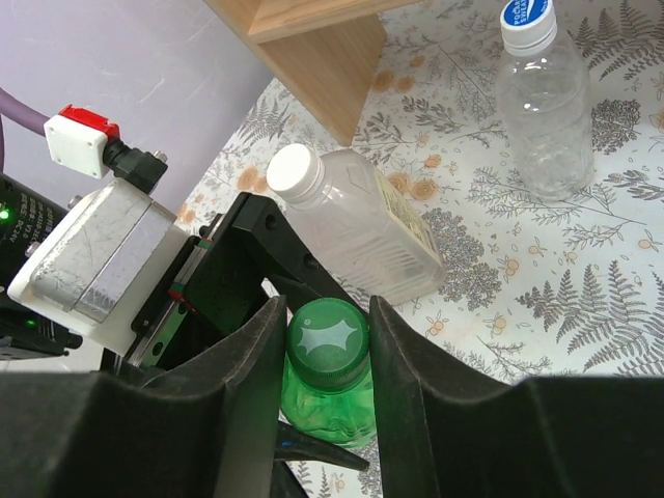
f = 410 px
Is nudging the white cap near column 529, row 25 to the right in the camera frame the way to close the gap between it and the gripper?
No
Which side of the white cap near column 529, row 25, left or right as the camera sees it, would you poke so that it slides closer to the opaque white bottle near column 356, row 223?
Right
Compared with the small green bottle near column 328, row 383, does the opaque white bottle near column 356, row 223 need the focus ring turned more toward infinity?
Yes
Would a camera move just long enough to touch the opaque white bottle near column 356, row 223 be too short to touch the small green bottle near column 328, row 383?
No
